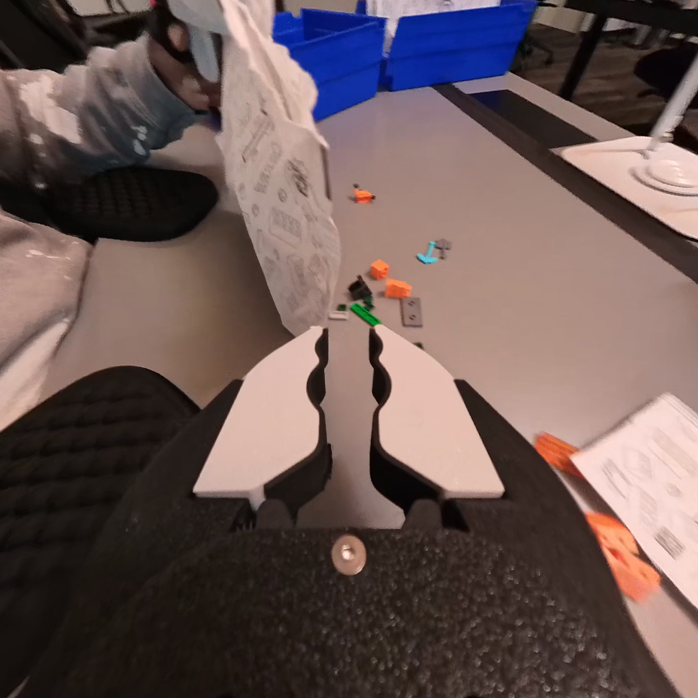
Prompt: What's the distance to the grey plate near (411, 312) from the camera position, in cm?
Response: 25.4 centimetres

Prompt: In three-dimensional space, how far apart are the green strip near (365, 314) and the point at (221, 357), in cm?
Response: 12.4 centimetres

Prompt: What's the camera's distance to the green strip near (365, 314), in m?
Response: 0.254 metres

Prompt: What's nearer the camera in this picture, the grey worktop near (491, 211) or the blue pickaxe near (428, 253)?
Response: the blue pickaxe

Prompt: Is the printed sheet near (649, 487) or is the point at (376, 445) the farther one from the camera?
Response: the printed sheet near (649, 487)

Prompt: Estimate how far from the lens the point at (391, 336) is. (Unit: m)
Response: 0.118 metres

